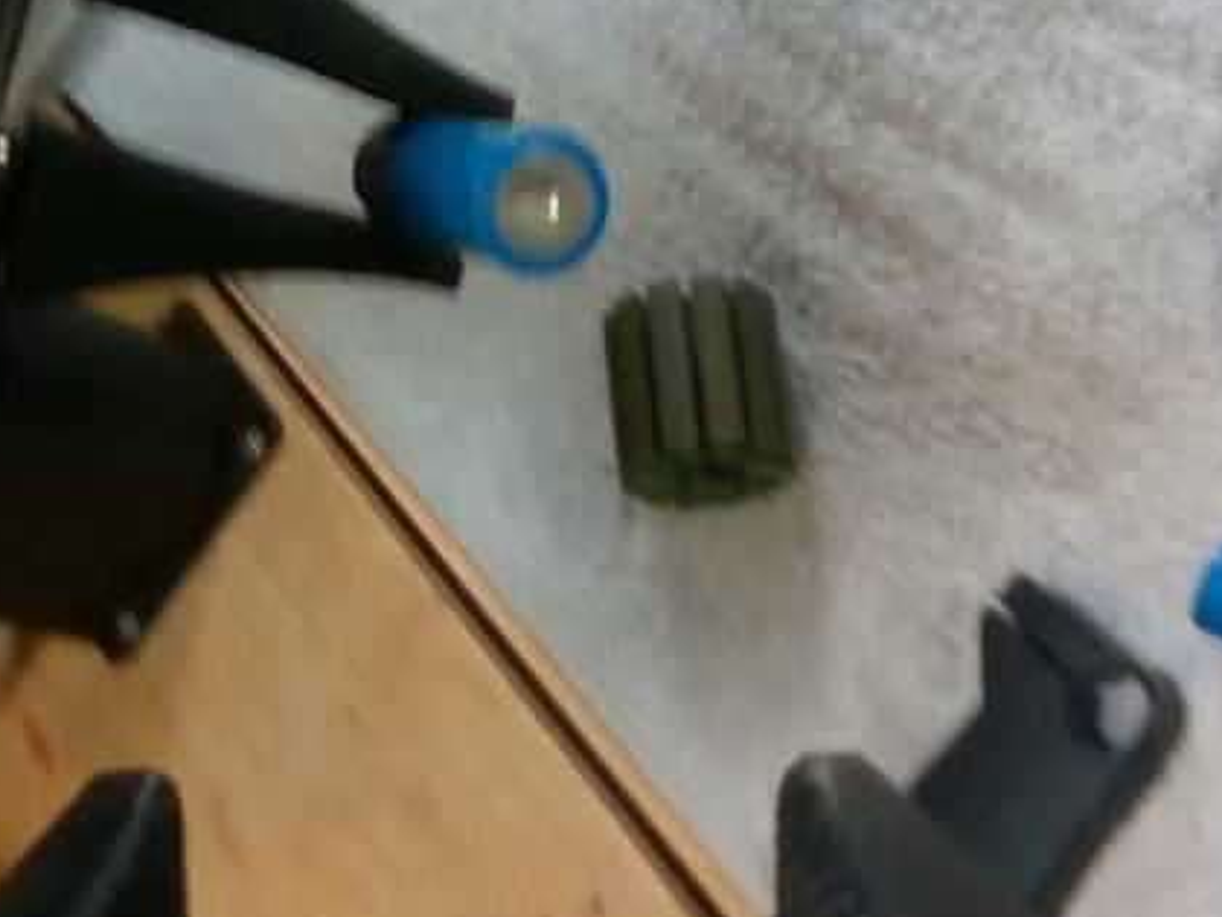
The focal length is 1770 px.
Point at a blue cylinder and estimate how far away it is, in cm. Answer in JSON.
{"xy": [504, 193], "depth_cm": 22.3}
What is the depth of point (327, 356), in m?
0.523
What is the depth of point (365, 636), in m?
0.478
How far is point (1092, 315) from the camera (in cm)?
36.4
